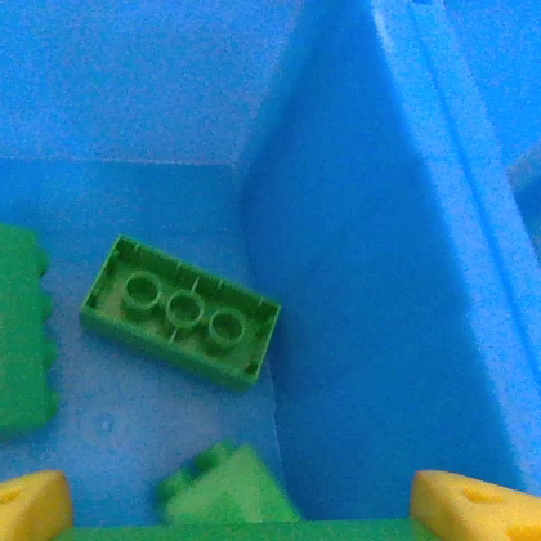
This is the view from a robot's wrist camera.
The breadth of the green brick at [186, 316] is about 0.033 meters.
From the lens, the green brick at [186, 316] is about 0.181 meters away.
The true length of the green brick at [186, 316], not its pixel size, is 0.064 meters.
